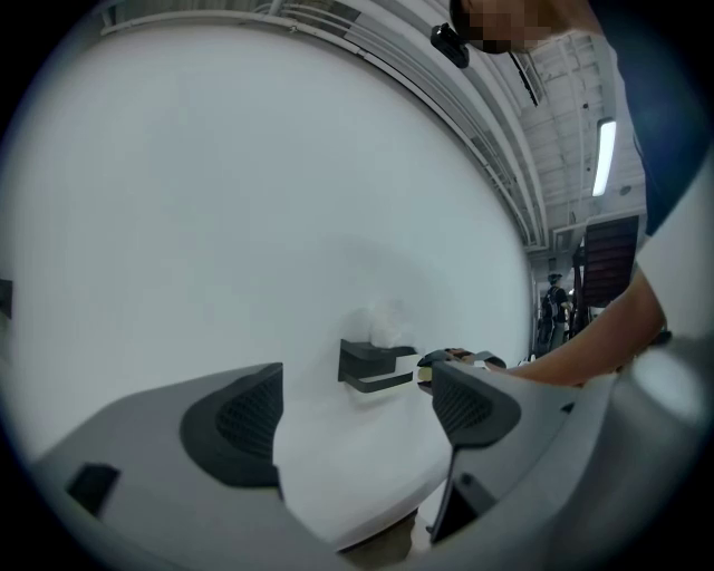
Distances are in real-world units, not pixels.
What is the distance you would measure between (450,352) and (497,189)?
83.03 inches

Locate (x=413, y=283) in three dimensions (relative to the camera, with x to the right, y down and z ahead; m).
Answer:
(0.157, 0.000, 0.476)

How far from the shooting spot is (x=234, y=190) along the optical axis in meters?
0.251

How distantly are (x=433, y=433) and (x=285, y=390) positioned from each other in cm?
61.0

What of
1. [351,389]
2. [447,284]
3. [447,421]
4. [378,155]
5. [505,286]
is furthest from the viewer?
[505,286]

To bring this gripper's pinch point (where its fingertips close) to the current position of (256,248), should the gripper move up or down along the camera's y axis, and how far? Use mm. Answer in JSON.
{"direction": "up", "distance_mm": 118}

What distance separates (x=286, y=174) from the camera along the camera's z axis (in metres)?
0.307

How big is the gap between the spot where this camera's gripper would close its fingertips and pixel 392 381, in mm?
254

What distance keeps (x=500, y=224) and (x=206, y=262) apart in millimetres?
1950

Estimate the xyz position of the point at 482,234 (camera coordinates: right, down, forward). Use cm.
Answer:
(76.4, -30.5, 88.4)

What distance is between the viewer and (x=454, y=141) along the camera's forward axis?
0.958m

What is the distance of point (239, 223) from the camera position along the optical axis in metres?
0.256

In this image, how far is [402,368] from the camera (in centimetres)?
42.8

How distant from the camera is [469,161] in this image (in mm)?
1051

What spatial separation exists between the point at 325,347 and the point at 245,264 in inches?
8.57

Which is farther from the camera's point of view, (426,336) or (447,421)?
(426,336)

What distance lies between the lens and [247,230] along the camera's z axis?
10.37 inches

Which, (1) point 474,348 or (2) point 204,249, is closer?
(2) point 204,249

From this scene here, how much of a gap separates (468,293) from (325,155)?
29.57 inches

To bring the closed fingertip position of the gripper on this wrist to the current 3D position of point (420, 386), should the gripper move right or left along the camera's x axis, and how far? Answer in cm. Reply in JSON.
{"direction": "right", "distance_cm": 12.6}

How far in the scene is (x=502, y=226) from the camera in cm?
129.4

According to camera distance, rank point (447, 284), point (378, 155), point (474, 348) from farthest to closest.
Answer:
point (474, 348), point (447, 284), point (378, 155)

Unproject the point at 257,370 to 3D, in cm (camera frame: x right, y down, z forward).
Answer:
(-4.8, 4.1, 6.6)

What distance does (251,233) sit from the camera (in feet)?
0.878

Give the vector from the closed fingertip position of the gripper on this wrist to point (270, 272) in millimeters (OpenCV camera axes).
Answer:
(-169, -73, 172)

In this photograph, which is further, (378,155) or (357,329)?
(378,155)

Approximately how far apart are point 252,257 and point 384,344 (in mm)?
297
